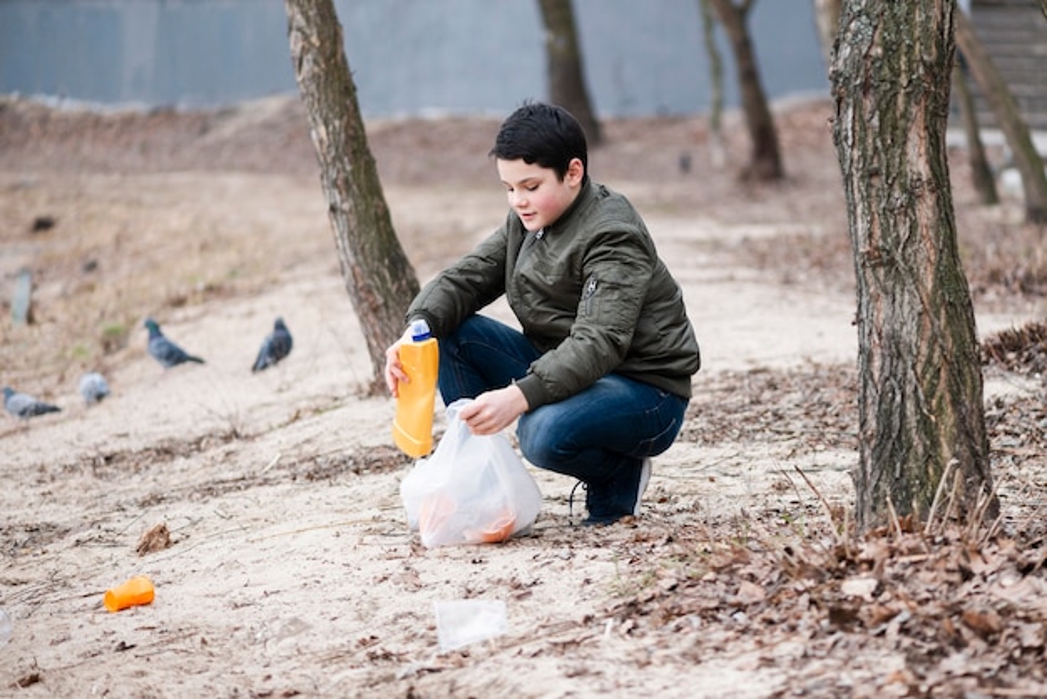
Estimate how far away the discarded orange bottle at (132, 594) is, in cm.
830.3
